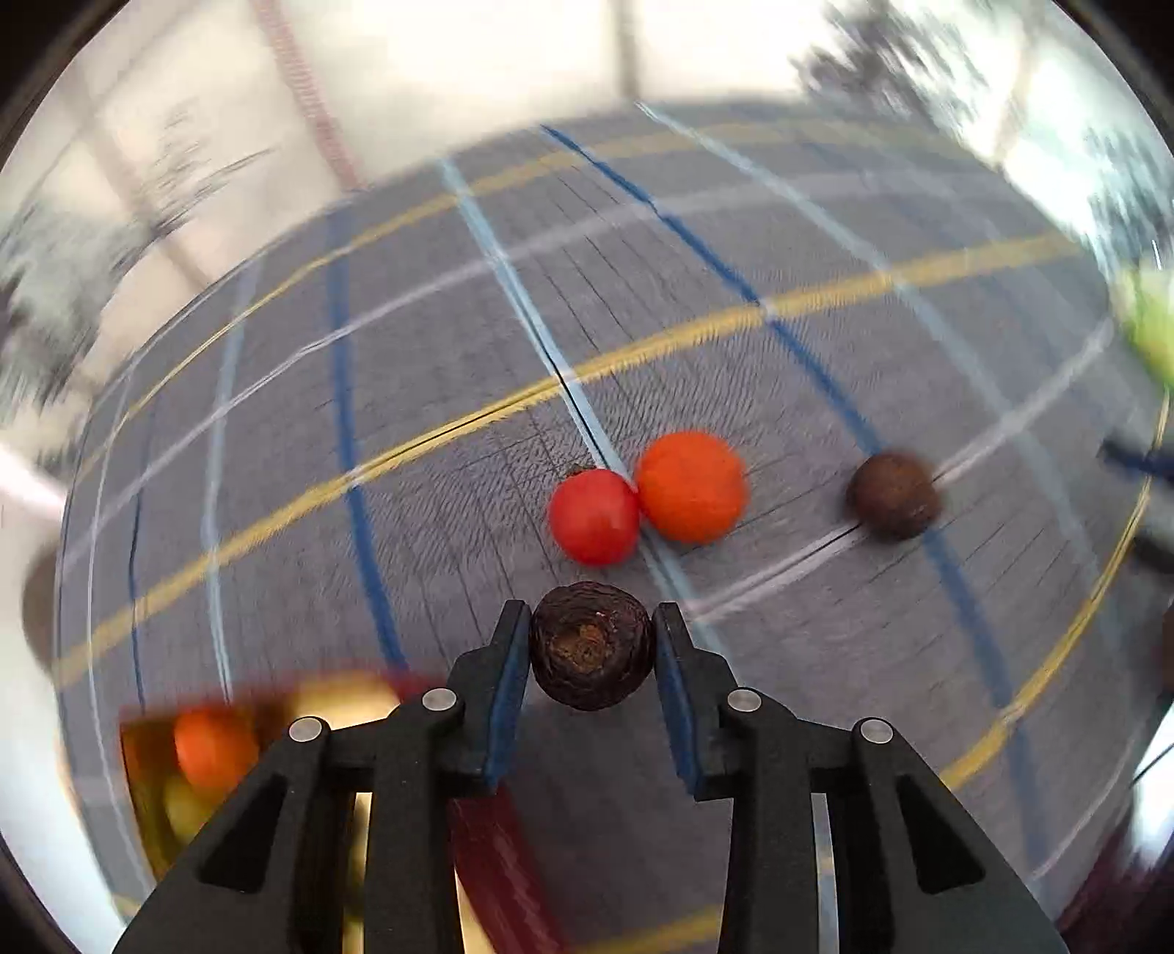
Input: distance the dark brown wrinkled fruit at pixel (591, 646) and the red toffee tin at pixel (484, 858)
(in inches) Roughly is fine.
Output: 4
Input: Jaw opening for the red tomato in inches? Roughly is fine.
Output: 1
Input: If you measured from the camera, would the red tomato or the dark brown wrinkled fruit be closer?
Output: dark brown wrinkled fruit
